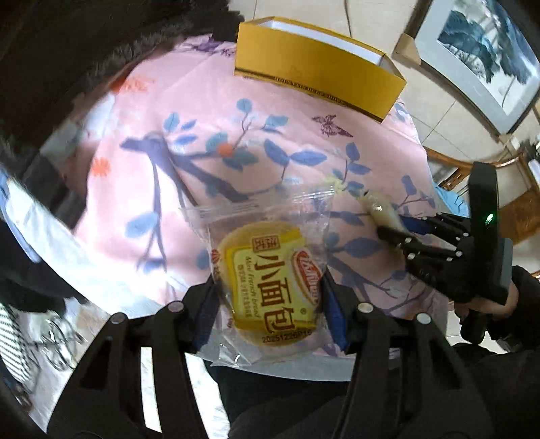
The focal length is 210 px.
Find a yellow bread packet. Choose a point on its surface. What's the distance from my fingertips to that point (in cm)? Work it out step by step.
Where the fingertips would meet: pixel (269, 269), depth ≈ 13.1 cm
Yellow bread packet: pixel (270, 275), depth ≈ 9.5 cm
Ahead = object depth - fingertip depth = 9.5 - 13.1 = -3.6 cm
Right of the fingertips ≈ 0.1 cm
Down from the fingertips ≈ -0.6 cm
Straight-line distance = √(ahead² + right² + down²) = √((-3.6)² + 0.1² + (-0.6)²) = 3.7 cm
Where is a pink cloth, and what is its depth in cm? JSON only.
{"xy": [188, 122], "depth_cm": 27.8}
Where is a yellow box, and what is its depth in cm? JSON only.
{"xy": [327, 64], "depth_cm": 29.2}
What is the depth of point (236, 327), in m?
0.09
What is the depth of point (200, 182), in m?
0.23
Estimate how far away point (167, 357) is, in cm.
4.7
